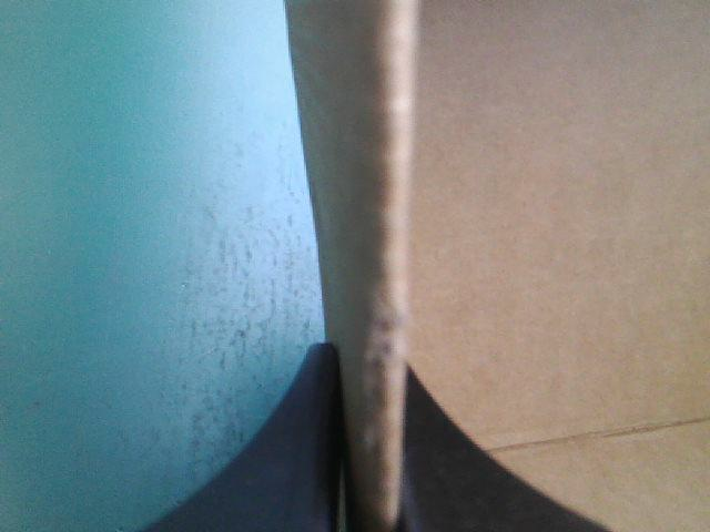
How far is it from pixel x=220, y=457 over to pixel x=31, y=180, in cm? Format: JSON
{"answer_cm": 20.5}
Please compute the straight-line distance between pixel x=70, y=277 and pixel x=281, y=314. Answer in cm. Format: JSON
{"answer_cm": 12.5}
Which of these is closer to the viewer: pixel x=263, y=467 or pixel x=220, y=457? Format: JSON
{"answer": "pixel x=263, y=467"}
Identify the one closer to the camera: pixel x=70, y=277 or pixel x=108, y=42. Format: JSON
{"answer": "pixel x=70, y=277"}
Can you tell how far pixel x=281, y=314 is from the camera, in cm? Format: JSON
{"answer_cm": 34.4}
